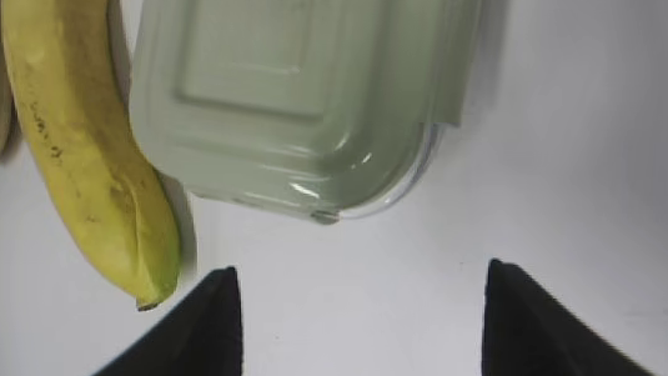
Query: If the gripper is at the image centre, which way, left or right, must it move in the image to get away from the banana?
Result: Right
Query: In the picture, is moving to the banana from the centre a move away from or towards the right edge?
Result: Away from
